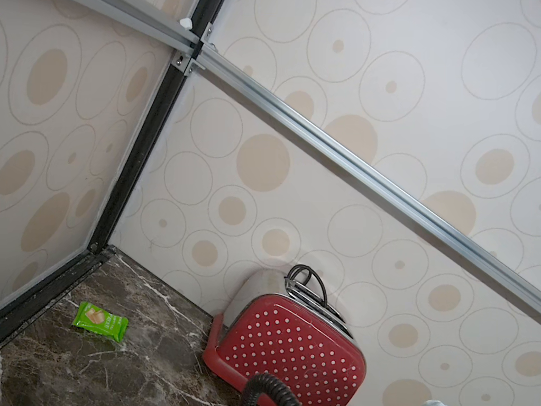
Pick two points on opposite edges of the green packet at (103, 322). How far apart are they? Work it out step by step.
Physical span ≈ 8.1 cm
Opposite edges: (77, 312), (124, 331)
Span in pixels = √((124 - 77)² + (331 - 312)²) = 51 px
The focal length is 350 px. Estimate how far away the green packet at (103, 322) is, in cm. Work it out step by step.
Distance = focal length · physical span / span in pixels = 350 · 8.1 / 51 = 55.6 cm
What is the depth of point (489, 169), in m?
0.625
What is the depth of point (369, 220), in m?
0.698
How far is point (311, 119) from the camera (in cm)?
65.4
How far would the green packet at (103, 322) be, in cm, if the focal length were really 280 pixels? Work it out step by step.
Distance = focal length · physical span / span in pixels = 280 · 8.1 / 51 = 44.5 cm
